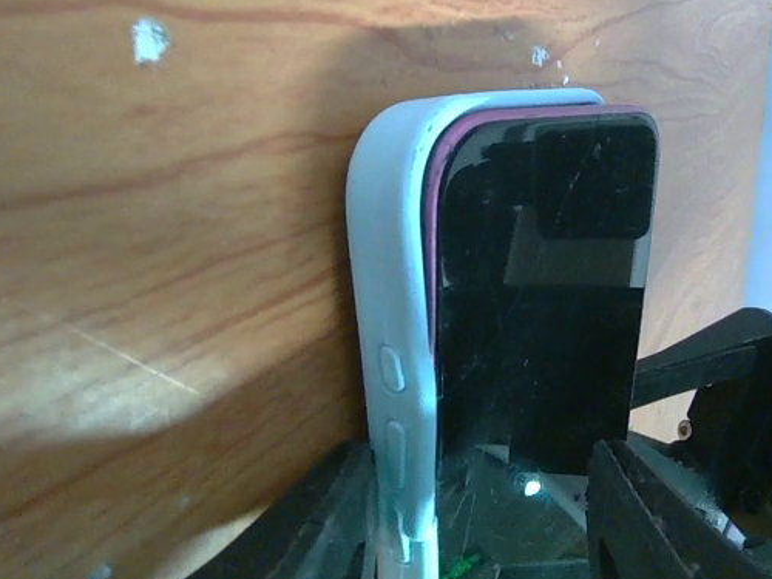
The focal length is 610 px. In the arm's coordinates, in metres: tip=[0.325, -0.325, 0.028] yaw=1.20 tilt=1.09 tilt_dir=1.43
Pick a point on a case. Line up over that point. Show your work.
Case: pixel (389, 349)
Spot straight below the gripper: (477, 477)
Offset right in the image: about -0.012 m
Offset up in the image: about 0.024 m
Image right, in the arm's axes = (cos(yaw), sin(yaw)) = (cos(1.20), sin(1.20)) = (0.362, 0.932)
Image up, in the arm's axes = (-sin(yaw), cos(yaw)) = (-0.932, 0.362)
Move = offset right * image right + offset up * image up = -0.012 * (0.362, 0.932) + 0.024 * (-0.932, 0.362) = (-0.027, -0.002) m
New position = tip + move = (0.325, -0.325) + (-0.027, -0.002) = (0.298, -0.327) m
Distance to move = sqrt((-0.027)^2 + (-0.002)^2) = 0.027 m
Lined up before moving (within 0.02 m)? 0.027 >= 0.02, so no
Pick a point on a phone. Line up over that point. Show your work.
Phone: pixel (541, 303)
Spot straight below the gripper: (477, 477)
Offset right in the image: about 0.010 m
Offset up in the image: about 0.027 m
Image right, in the arm's axes = (cos(yaw), sin(yaw)) = (cos(1.20), sin(1.20)) = (0.362, 0.932)
Image up, in the arm's axes = (-sin(yaw), cos(yaw)) = (-0.932, 0.362)
Move = offset right * image right + offset up * image up = 0.010 * (0.362, 0.932) + 0.027 * (-0.932, 0.362) = (-0.022, 0.019) m
New position = tip + move = (0.325, -0.325) + (-0.022, 0.019) = (0.303, -0.306) m
Distance to move = sqrt((-0.022)^2 + 0.019^2) = 0.029 m
Lined up before moving (within 0.02 m)? 0.029 >= 0.02, so no
